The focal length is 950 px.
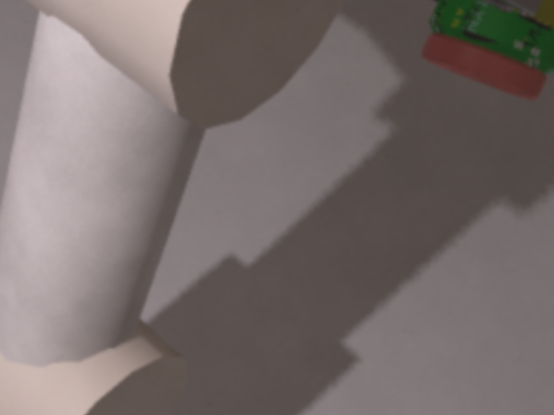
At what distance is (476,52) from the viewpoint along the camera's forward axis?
1.765 feet

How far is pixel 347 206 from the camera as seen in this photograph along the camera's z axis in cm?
69.0

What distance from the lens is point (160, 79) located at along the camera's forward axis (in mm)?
256

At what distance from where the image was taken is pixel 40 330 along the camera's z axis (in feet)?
1.117

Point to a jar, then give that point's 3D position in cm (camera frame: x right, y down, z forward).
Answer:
(509, 36), at (12.1, -9.0, 53.1)

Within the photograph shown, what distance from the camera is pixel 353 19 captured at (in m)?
0.818

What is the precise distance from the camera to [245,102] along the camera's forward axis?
0.961ft

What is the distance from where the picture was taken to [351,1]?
2.734 feet
